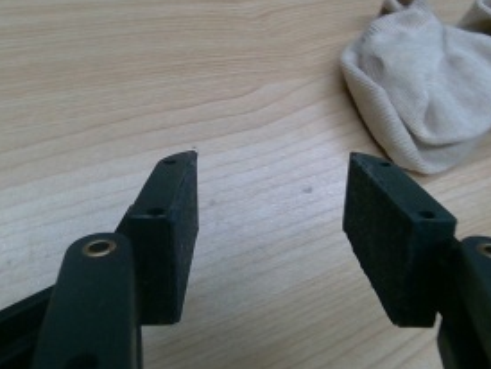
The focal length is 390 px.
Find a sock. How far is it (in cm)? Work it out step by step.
Location: (439, 77)
Endpoints: (366, 31), (490, 128)
Size in pixels = √((490 − 366)² + (128 − 31)²) = 157 px
Real size ≈ 6.7 cm
Depth = focal length × real size ÷ size in pixels = 390 × 6.7 ÷ 157 = 16.6 cm
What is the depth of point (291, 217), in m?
0.146
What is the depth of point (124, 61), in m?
0.178
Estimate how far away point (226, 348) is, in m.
0.119
